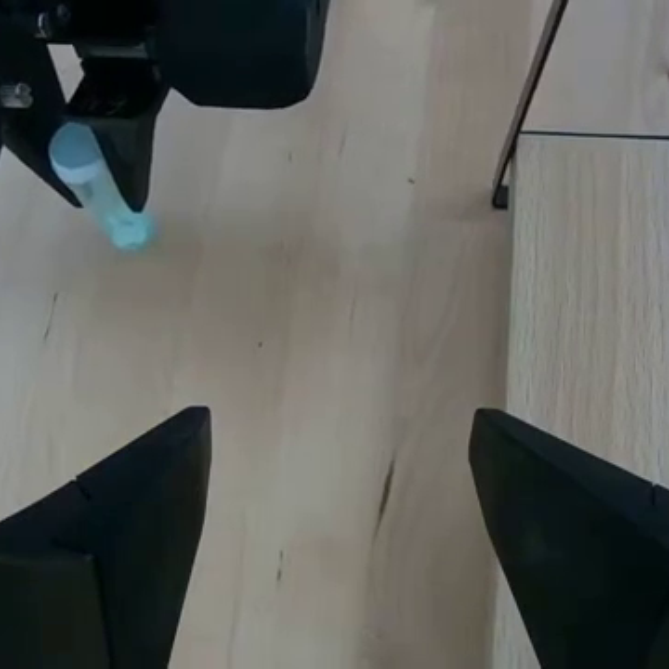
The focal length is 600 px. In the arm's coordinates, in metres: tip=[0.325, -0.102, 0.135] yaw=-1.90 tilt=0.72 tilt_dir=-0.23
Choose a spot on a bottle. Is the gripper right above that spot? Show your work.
Bottle: at (99, 183)
Going straight down, the gripper lands at: (346, 515)
Error right in the image ≈ -0.090 m
Error up in the image ≈ 0.120 m
Image right, in the arm's axes = (cos(yaw), sin(yaw)) = (cos(-1.90), sin(-1.90)) = (-0.323, -0.946)
Image up, in the arm's axes = (-sin(yaw), cos(yaw)) = (0.946, -0.323)
Move = error right × image right + error up × image up = -0.090 × (-0.323, -0.946) + 0.120 × (0.946, -0.323) = (0.143, 0.046) m
Goal = tip + move = (0.325, -0.102) + (0.143, 0.046) = (0.468, -0.056) m
Length of the move = √(0.143² + 0.046²) = 0.150 m
Lined up (within 0.02 m)? 0.150 ≥ 0.02, so no
